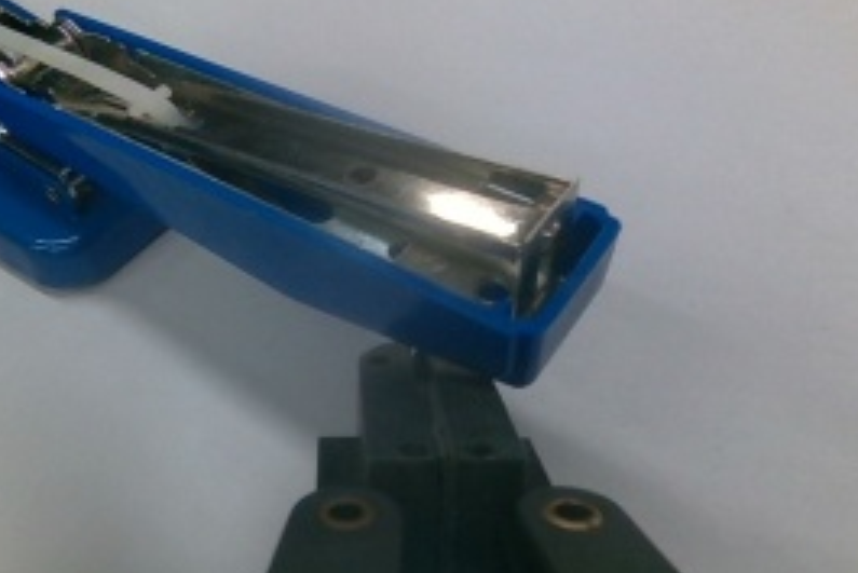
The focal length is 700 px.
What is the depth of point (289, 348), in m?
0.13
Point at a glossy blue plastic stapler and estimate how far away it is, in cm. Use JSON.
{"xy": [69, 137], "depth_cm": 11.6}
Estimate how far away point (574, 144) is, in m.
0.16
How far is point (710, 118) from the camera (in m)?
0.17
